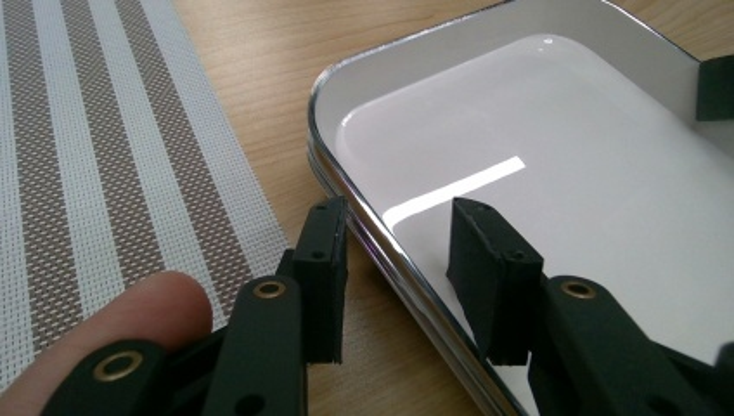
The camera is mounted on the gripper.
- How much distance lies between the surface at (653,122) and the surface at (655,89), point to point?
- about 1.5 cm
- Give me the range from the camera to the surface at (636,181).
- about 15.5 cm
- How much distance separates the camera from the surface at (565,227)?
- about 13.6 cm
- What's nearer the camera in this picture, the surface at (615,52) or the surface at (113,181)?
- the surface at (113,181)
- 30 cm — is the surface at (653,122) closer than that to the camera? Return a boolean.
- true
- What depth does the camera see the surface at (25,84) at?
- about 14.7 cm
